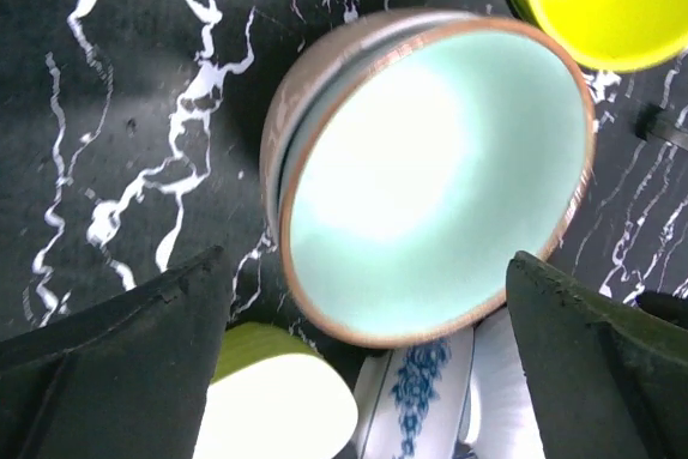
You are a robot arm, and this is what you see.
For the fingers to line up with the tan-rimmed bowl at pixel x=439, y=153, the hand should shift 2.8 cm to the right.
For the fingers to line up with the patterned bowl at pixel x=415, y=380, the hand should shift 2.3 cm to the right.
For the fingers to line up with the white bowl at pixel x=499, y=429, the hand should shift 7.2 cm to the right.
Along the gripper's pointing direction, the tan-rimmed bowl at pixel x=439, y=153 lies ahead of the fingertips by 6.3 cm.
Moving straight along its axis, the tool tip reaches the level of the patterned bowl at pixel x=415, y=380 after 1.6 cm.
In this image, the depth of the white bowl at pixel x=499, y=429 is roughly 29.1 cm.
